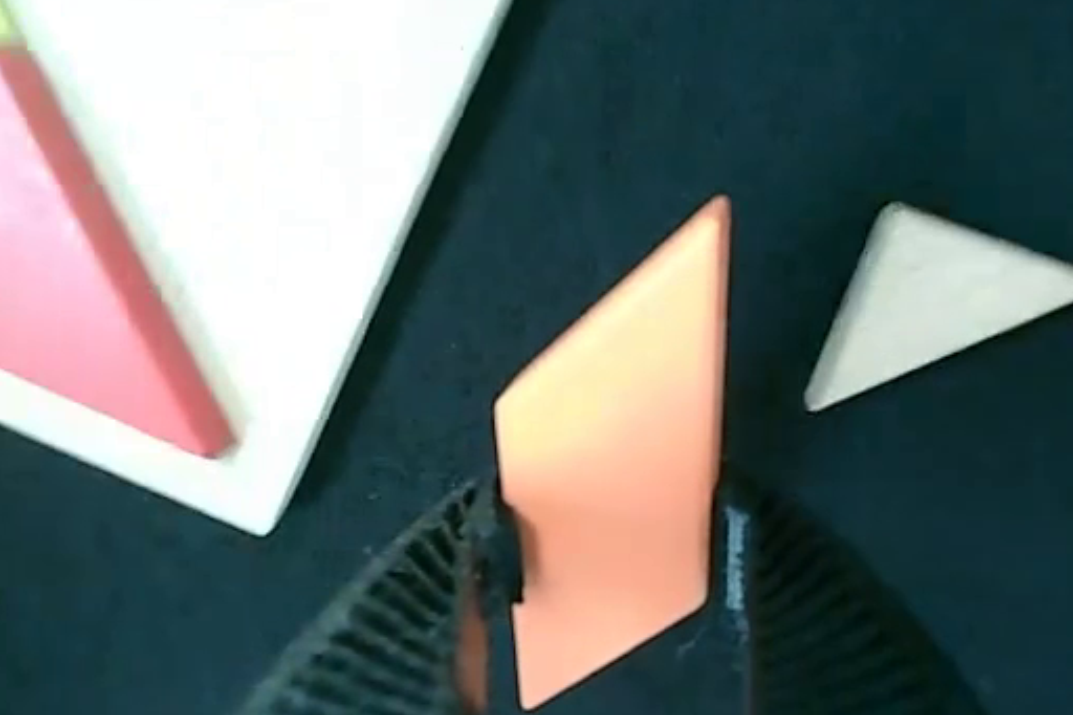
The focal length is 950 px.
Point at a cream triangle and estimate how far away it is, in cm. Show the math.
Location: (937, 298)
Edges: (899, 202), (961, 348)
Apparent size = √((961 - 899)² + (348 - 202)²) = 159 px
True size ≈ 2.5 cm
Distance = focal length · true size / apparent size = 950 · 2.5 / 159 = 14.9 cm
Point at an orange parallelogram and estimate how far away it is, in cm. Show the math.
Location: (617, 445)
Edges: (498, 448), (718, 456)
Apparent size = √((718 - 498)² + (456 - 448)²) = 220 px
True size ≈ 2.9 cm
Distance = focal length · true size / apparent size = 950 · 2.9 / 220 = 12.5 cm
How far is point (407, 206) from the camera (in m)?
0.151
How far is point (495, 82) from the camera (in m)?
0.145
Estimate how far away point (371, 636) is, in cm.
9.6
